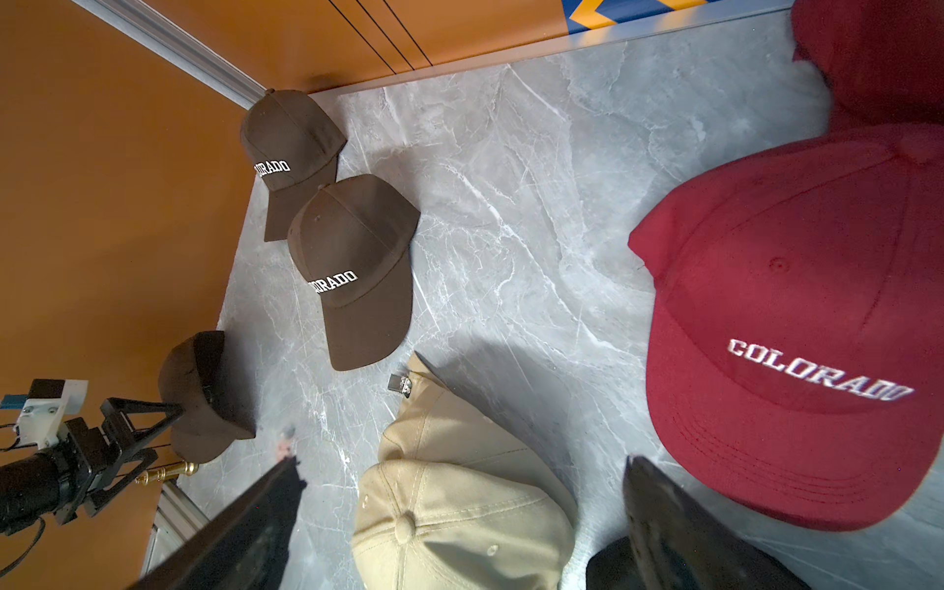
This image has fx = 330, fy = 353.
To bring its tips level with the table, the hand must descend 24.9 cm.
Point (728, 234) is 9.7 cm above the table.
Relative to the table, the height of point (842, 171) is 11.0 cm.
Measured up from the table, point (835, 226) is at 11.2 cm.
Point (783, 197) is 10.6 cm above the table.
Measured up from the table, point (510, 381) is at 0.0 cm.
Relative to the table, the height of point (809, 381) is 6.7 cm.
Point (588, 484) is 0.0 cm above the table.
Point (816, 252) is 10.9 cm above the table.
